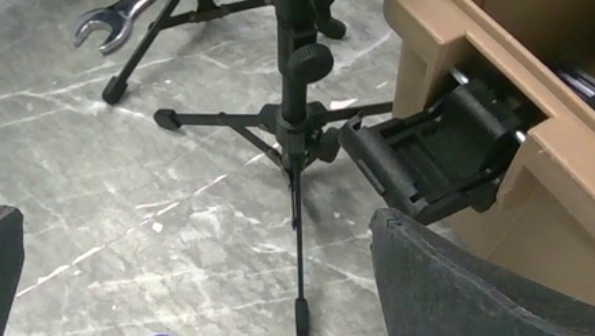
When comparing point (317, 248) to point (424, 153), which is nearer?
point (424, 153)

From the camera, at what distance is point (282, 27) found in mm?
285

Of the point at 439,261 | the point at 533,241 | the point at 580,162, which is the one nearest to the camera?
the point at 439,261

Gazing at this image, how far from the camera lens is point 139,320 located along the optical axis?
1.201 ft

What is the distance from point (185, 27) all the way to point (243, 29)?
49mm

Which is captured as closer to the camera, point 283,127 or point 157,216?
point 283,127

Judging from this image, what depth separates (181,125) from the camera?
0.438 meters

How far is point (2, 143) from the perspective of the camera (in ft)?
1.422

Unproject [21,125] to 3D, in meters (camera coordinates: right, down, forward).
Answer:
(-0.219, -0.033, 0.442)

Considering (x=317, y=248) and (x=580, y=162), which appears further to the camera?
(x=317, y=248)

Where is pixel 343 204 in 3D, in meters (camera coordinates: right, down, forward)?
(0.030, 0.025, 0.411)

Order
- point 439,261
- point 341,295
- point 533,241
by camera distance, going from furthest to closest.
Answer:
point 341,295
point 533,241
point 439,261

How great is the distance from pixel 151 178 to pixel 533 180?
0.843 ft

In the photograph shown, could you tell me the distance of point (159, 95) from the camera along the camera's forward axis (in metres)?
0.458

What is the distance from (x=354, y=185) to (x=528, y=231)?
0.437 ft

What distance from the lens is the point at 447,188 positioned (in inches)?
10.40

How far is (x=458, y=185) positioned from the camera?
10.53 inches

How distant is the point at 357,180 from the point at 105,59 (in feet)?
0.759

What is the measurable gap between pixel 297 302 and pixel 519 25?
220 mm

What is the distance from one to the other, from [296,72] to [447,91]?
7.1cm

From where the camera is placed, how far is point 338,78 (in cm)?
46.6

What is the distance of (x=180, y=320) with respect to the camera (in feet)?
1.204

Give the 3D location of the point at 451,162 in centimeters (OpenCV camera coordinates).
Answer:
(6.8, -0.3, 28.0)
